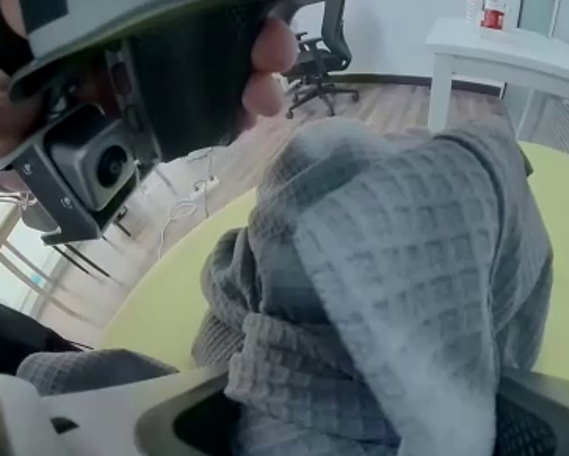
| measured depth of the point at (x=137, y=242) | 167.1 cm |
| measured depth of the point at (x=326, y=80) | 204.4 cm |
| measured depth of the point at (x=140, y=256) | 155.9 cm |
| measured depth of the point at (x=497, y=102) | 148.0 cm |
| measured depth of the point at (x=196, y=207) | 165.7 cm |
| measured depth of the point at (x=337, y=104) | 204.3 cm |
